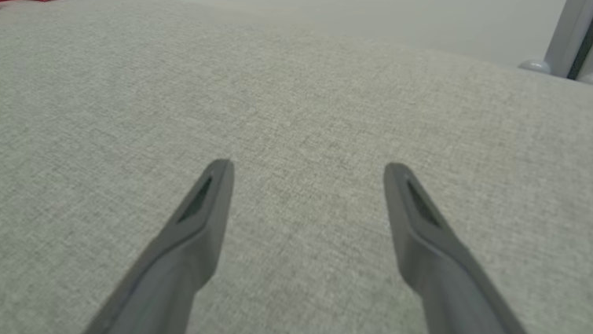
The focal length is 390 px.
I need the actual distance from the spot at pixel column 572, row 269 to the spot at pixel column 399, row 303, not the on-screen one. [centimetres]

About 5.7 centimetres

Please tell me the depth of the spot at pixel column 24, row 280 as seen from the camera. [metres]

About 0.123 metres

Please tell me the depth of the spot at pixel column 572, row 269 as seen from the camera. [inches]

About 4.5 inches

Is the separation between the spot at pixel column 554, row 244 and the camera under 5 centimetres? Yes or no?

No

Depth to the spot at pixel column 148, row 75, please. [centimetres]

About 22.2 centimetres

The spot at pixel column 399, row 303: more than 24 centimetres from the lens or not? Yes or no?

No

